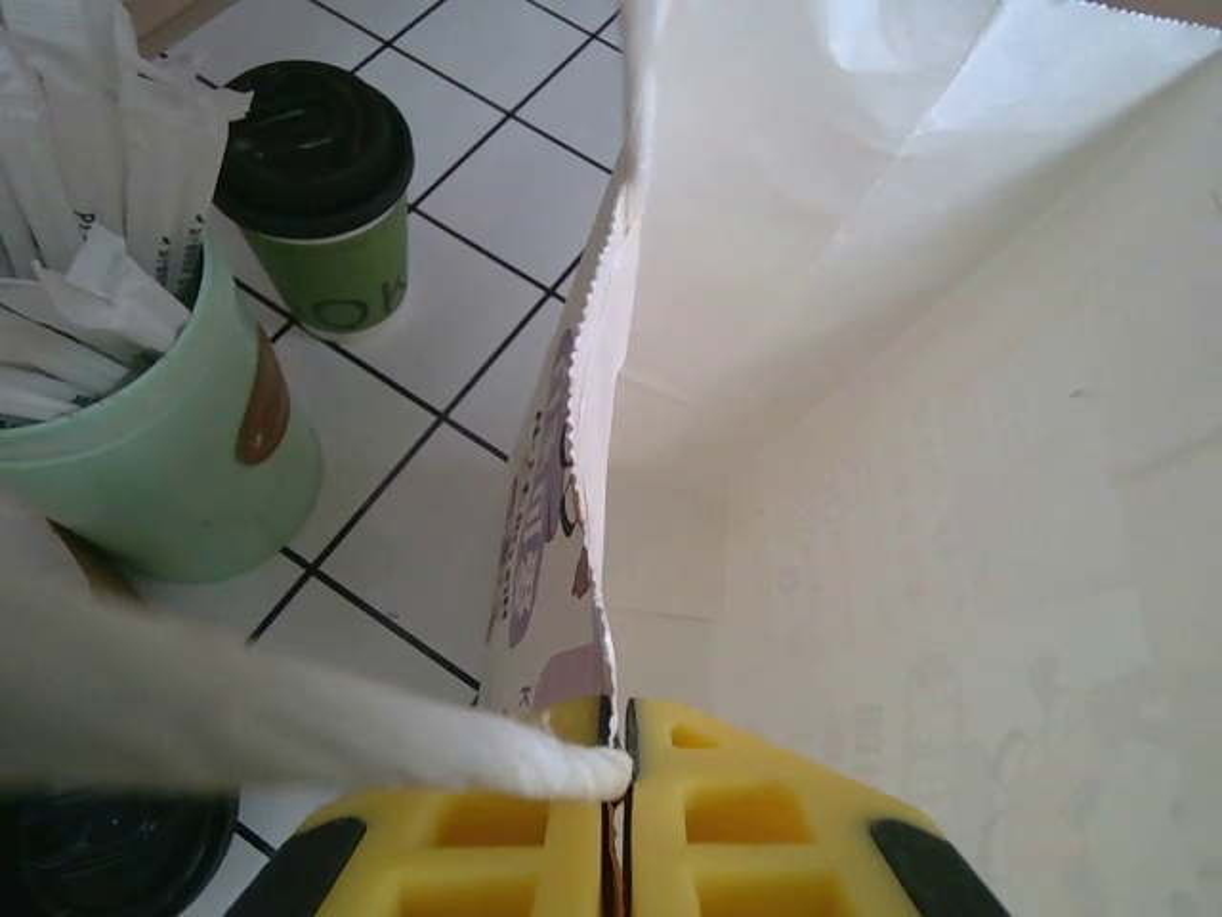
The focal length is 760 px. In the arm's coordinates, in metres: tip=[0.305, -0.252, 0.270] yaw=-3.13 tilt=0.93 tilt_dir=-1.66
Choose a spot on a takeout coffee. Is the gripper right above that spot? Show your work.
Takeout coffee: pixel (321, 193)
Spot straight below the gripper: (532, 807)
Offset right in the image ≈ -0.100 m
Offset up in the image ≈ 0.218 m
Image right, in the arm's axes = (cos(yaw), sin(yaw)) = (cos(-3.13), sin(-3.13)) = (-1.000, -0.012)
Image up, in the arm's axes = (-sin(yaw), cos(yaw)) = (0.012, -1.000)
Move = offset right · image right + offset up · image up = -0.100 · (-1.000, -0.012) + 0.218 · (0.012, -1.000) = (0.103, -0.217) m
New position = tip + move = (0.305, -0.252) + (0.103, -0.217) = (0.408, -0.469) m
Distance to move = √(0.103² + (-0.217)²) = 0.240 m
Lined up (within 0.02 m)? 0.240 ≥ 0.02, so no
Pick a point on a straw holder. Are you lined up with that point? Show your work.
Straw holder: pixel (163, 449)
Spot straight below the gripper: (532, 807)
Offset right in the image ≈ -0.131 m
Offset up in the image ≈ 0.101 m
Image right, in the arm's axes = (cos(yaw), sin(yaw)) = (cos(-3.13), sin(-3.13)) = (-1.000, -0.012)
Image up, in the arm's axes = (-sin(yaw), cos(yaw)) = (0.012, -1.000)
Move = offset right · image right + offset up · image up = -0.131 · (-1.000, -0.012) + 0.101 · (0.012, -1.000) = (0.132, -0.099) m
New position = tip + move = (0.305, -0.252) + (0.132, -0.099) = (0.437, -0.351) m
Distance to move = √(0.132² + (-0.099)²) = 0.165 m
Lined up (within 0.02 m)? 0.165 ≥ 0.02, so no
